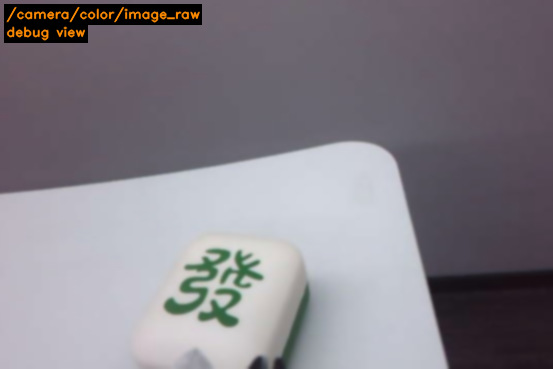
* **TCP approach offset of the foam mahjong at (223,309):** 5.0 inches
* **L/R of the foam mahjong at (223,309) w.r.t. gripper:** Left
